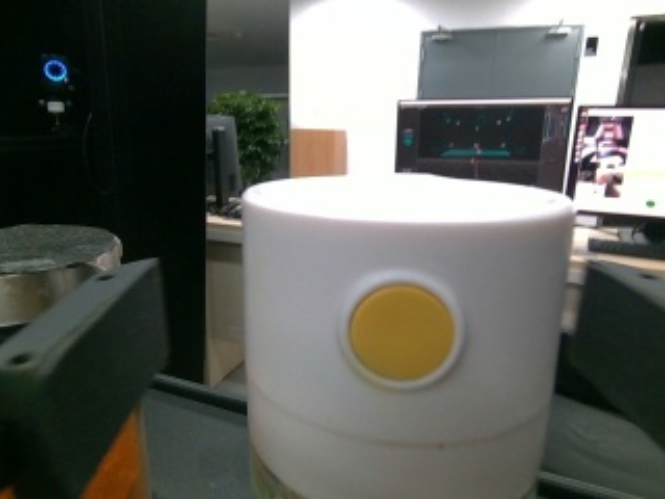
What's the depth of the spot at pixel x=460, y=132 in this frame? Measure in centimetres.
170.8
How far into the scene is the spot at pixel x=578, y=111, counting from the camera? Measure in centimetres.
151.9
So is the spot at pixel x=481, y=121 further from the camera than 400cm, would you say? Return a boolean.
False
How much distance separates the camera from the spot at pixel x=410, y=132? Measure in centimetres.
177.4
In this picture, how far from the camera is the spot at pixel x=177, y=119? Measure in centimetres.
140.1
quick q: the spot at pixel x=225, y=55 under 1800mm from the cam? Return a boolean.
False
